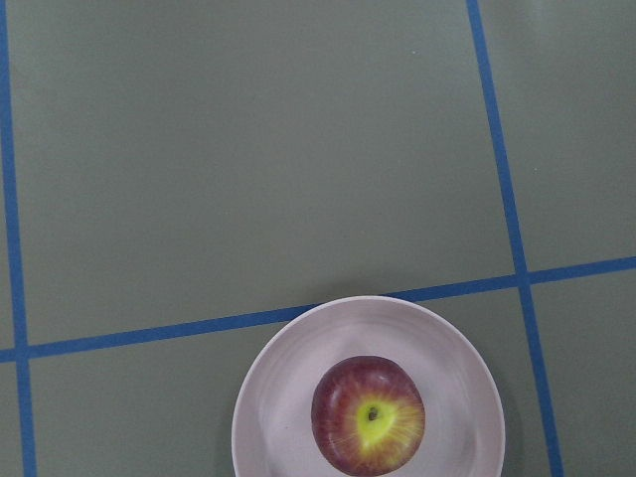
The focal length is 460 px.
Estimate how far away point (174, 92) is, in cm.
38.3
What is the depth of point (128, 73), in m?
0.384
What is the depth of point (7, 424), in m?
0.354
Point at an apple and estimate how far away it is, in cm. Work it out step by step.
Position in the image: (368, 406)
Edges: (311, 416), (424, 416)
Span in the image = 424 - 311 = 113 px
Physical span ~ 7.5 cm
Distance = focal length * physical span / span in the image = 460 * 7.5 / 113 = 30.5 cm
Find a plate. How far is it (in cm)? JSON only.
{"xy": [462, 444], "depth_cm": 35.1}
